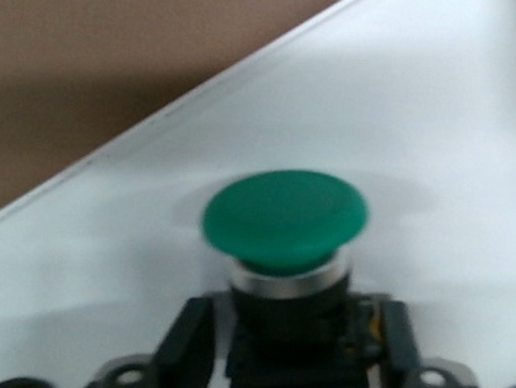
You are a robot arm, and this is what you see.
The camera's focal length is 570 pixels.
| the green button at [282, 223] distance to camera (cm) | 13.9 |
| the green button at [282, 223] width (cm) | 4.0 |
